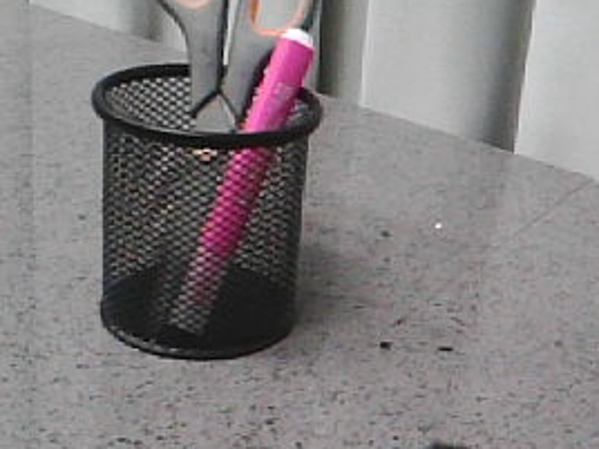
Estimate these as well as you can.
The spot at pixel (90, 376) lies at roughly 427 millimeters from the camera.
The spot at pixel (582, 298) is at a depth of 521 millimeters.
From the viewpoint of this photo, the spot at pixel (360, 423) is 411 millimeters away.
The segment joining the spot at pixel (582, 298) and the spot at pixel (68, 228) has a length of 250 millimeters.
Given the spot at pixel (68, 228) and the spot at pixel (150, 258), the farther one from the lens is the spot at pixel (68, 228).
The z-distance from the camera to the spot at pixel (508, 139) is 730 millimeters.
The z-distance from the camera to the spot at pixel (309, 443) is 397 millimeters.
